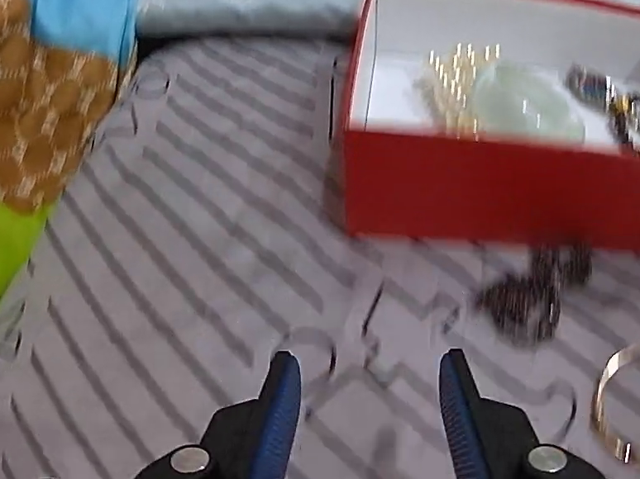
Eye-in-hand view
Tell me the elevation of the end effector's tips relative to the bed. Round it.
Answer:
0.06 m
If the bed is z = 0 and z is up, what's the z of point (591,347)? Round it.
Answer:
0.00 m
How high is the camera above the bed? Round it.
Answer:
0.18 m
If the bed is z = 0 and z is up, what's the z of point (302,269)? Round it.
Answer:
0.00 m
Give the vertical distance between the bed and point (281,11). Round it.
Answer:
0.03 m
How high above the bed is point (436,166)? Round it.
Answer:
0.05 m
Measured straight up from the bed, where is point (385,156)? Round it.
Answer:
0.05 m
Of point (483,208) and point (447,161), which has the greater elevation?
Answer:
Point (447,161)
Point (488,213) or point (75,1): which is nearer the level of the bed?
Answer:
Point (488,213)
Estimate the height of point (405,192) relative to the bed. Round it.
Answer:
0.03 m
